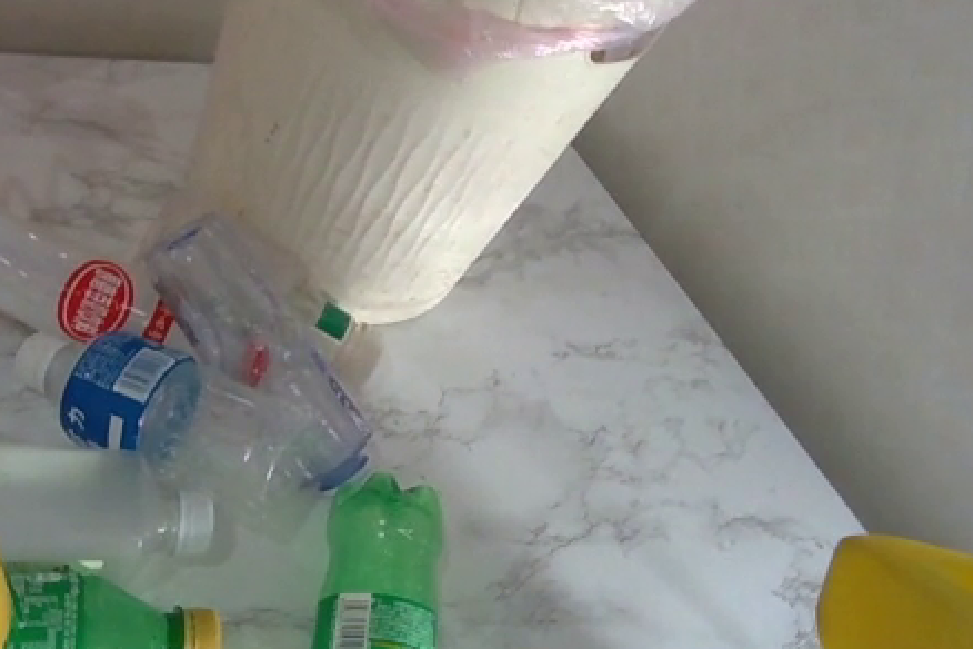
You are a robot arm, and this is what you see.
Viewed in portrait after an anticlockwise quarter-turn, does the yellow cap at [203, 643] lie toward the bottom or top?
bottom

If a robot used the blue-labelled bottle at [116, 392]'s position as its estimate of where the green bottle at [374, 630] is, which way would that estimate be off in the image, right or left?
left

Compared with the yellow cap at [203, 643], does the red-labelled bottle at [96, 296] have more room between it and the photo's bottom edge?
yes

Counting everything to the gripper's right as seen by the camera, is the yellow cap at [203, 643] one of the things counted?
no

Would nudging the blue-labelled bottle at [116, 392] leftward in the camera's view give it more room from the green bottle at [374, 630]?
yes

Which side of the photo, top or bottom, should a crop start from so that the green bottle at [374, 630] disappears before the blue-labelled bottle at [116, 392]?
bottom

